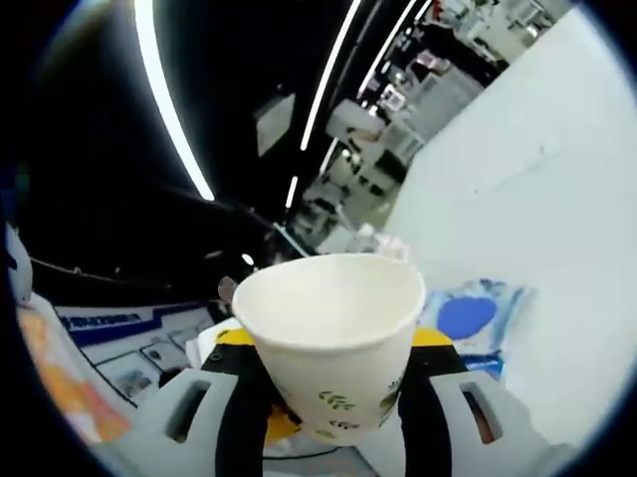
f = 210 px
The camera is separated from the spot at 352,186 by 4.41 metres.
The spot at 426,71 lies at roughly 1.93 metres from the camera.
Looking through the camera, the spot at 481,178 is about 0.40 metres away.
